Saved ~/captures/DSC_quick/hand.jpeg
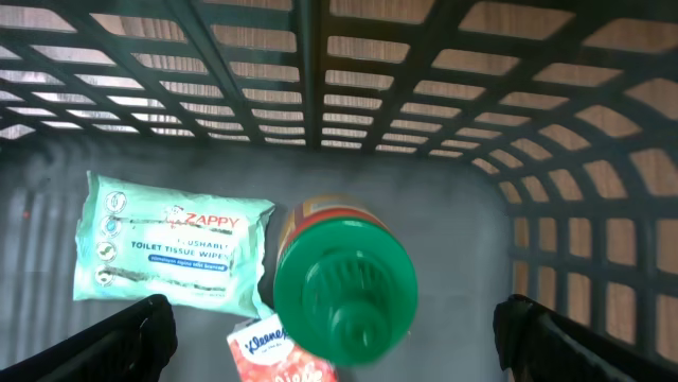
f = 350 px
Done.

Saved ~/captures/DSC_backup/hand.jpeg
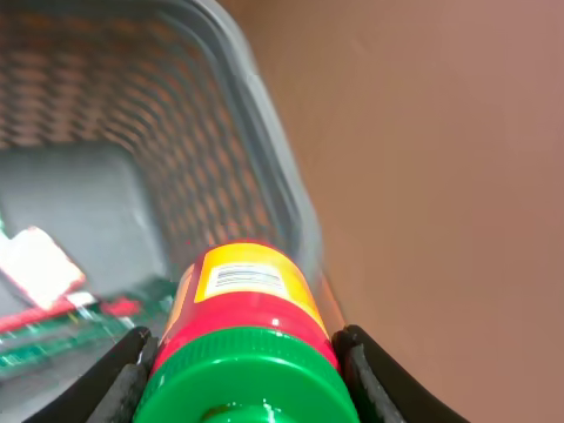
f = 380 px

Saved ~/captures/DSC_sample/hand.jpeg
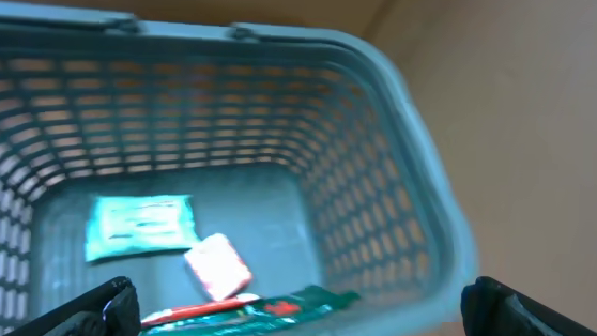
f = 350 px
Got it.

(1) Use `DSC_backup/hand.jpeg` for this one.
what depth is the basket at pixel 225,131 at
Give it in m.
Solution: 0.369 metres
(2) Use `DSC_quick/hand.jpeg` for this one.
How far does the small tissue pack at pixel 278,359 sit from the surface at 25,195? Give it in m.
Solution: 0.204 metres
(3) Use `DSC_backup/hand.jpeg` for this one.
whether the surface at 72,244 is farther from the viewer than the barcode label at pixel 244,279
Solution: yes
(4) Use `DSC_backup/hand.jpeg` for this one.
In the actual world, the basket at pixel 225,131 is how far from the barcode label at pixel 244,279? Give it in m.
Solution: 0.297 metres
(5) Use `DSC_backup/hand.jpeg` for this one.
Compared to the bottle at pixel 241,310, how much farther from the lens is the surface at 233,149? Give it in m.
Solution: 0.292 metres
